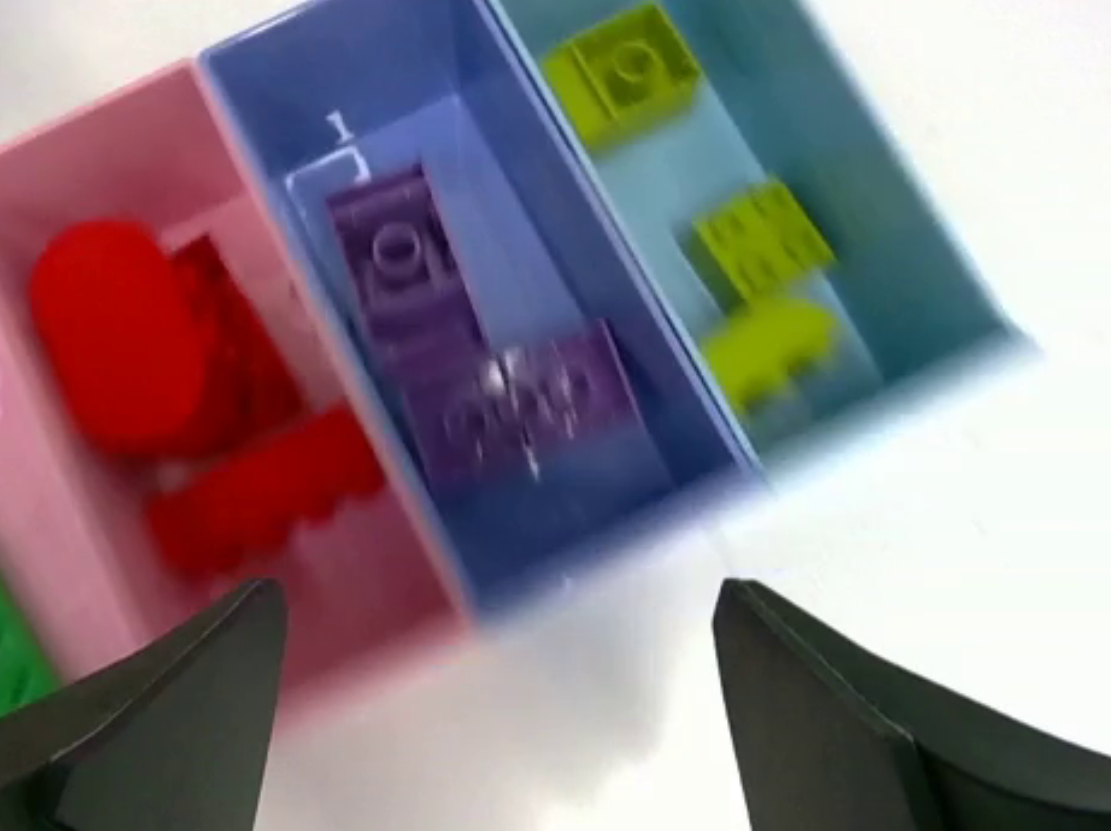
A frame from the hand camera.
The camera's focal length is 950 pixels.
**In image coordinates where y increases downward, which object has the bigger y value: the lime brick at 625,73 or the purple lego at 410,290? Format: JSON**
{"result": "the purple lego"}

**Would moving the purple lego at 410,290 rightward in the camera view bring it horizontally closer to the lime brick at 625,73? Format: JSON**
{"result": "yes"}

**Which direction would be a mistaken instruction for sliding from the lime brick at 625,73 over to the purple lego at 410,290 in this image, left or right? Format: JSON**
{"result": "right"}

